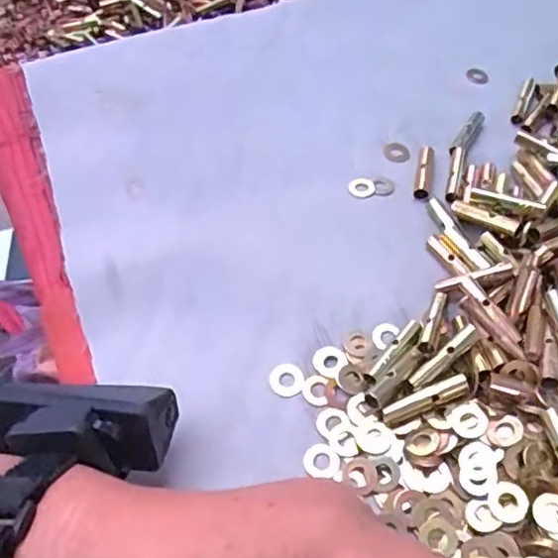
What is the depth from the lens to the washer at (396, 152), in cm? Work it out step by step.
Edge pixels: (383, 152), (409, 152)
Physical size across the view ≈ 1.8 cm
Size in the image = 409 - 383 = 26 px
Focal length ≈ 600 px
Depth = focal length × physical size / size in the image = 600 × 1.8 / 26 = 41.5 cm
